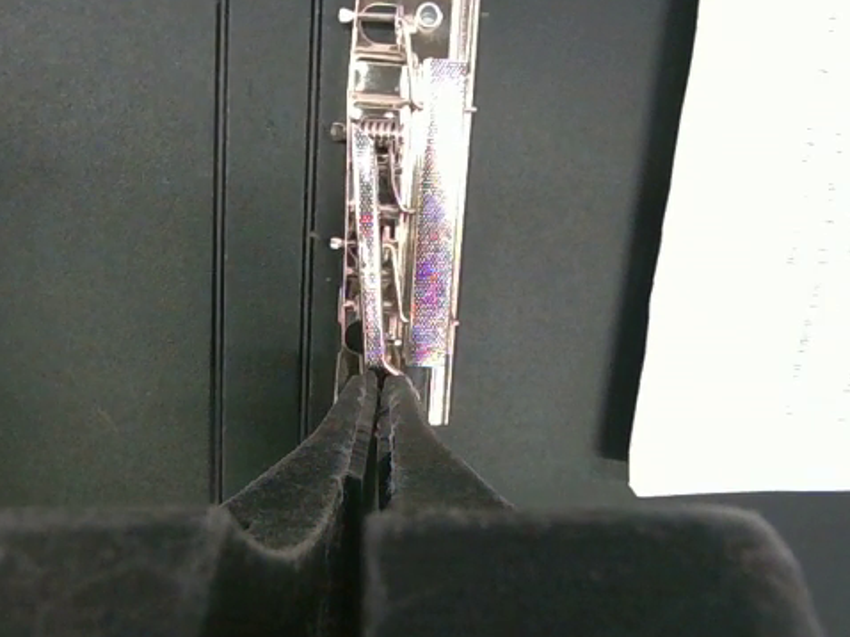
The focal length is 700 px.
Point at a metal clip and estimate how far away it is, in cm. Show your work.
Location: (406, 127)
Opposite edges: (346, 198), (463, 206)
Span in the image = √((463 - 346)² + (206 - 198)²) = 117 px
Physical span ≈ 2.6 cm
Distance = focal length · physical span / span in the image = 700 · 2.6 / 117 = 15.6 cm
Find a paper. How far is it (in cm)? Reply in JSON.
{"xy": [813, 346], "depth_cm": 18.3}
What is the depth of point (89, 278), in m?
0.149
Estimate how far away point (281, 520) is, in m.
0.075
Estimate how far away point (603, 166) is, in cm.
16.5
